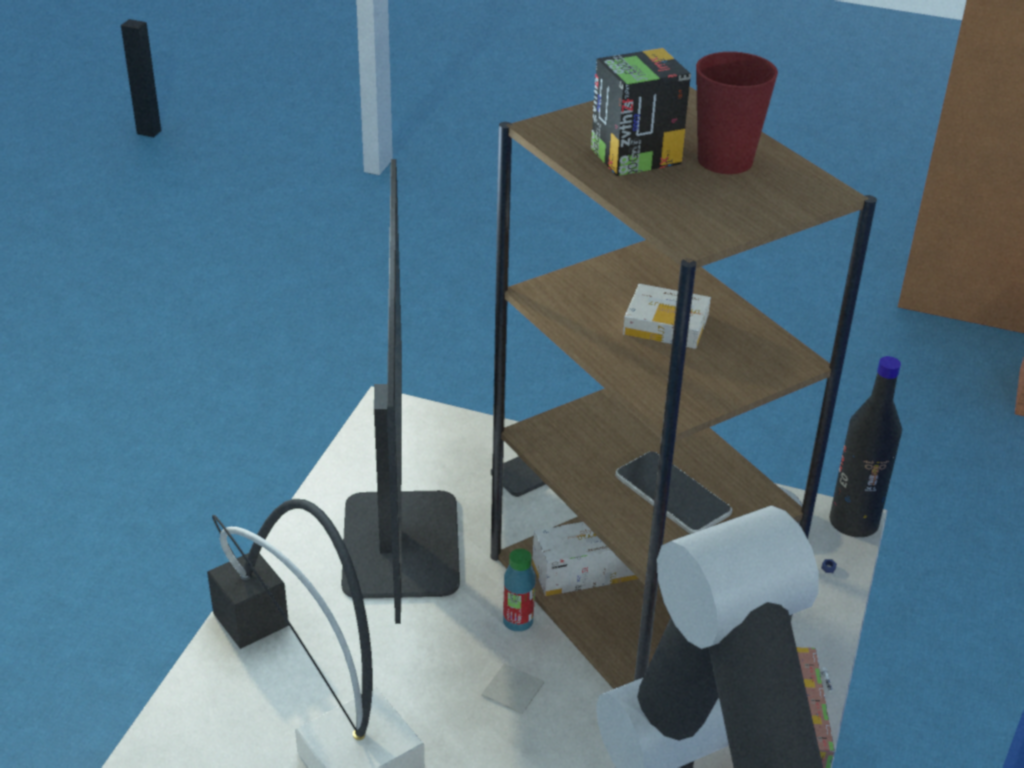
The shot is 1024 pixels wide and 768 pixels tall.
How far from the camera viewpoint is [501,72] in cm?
552.6

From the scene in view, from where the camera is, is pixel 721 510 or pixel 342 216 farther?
pixel 342 216

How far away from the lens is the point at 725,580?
1.358 metres

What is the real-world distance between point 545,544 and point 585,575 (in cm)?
7.3

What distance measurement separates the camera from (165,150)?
4987mm

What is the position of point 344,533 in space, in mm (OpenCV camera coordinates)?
(-248, 222, 2162)

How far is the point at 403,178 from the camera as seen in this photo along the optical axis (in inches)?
191.87

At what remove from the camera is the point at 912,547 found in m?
3.522

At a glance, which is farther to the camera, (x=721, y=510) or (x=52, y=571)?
(x=52, y=571)

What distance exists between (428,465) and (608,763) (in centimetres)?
62.6

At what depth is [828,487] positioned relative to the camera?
3688 millimetres

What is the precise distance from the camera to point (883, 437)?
208.0cm

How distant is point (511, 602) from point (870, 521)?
1.881 ft

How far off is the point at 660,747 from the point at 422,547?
24.81 inches

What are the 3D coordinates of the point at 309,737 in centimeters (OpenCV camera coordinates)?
(-25.2, 44.0, 181.5)

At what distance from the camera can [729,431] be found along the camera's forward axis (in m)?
3.856

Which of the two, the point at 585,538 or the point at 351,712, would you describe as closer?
the point at 351,712
